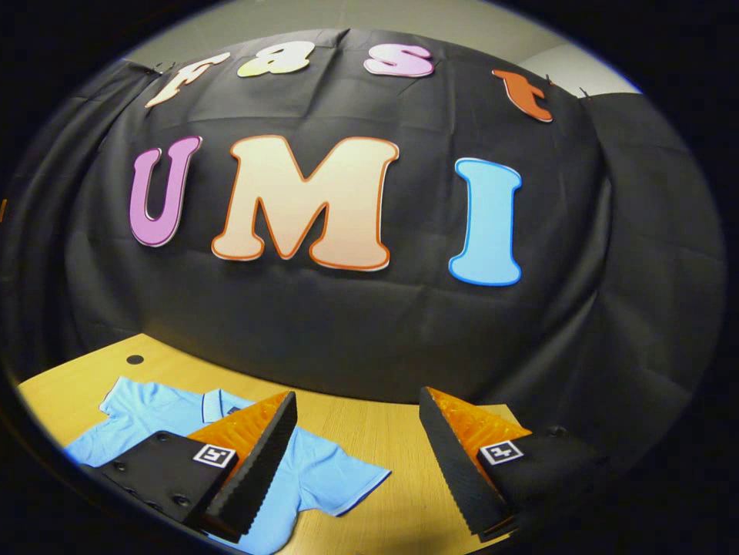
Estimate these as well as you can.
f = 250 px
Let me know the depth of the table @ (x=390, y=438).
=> Estimated at 14.7 inches.
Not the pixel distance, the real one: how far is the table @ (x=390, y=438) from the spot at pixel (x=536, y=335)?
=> ~17.1 inches
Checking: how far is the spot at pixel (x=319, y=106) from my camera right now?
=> The spot at pixel (x=319, y=106) sits about 17.0 inches away.
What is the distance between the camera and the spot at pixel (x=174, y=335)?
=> Roughly 20.0 inches.
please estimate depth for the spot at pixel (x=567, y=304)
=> Estimated at 19.5 inches.
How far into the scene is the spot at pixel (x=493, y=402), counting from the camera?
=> Roughly 20.0 inches.
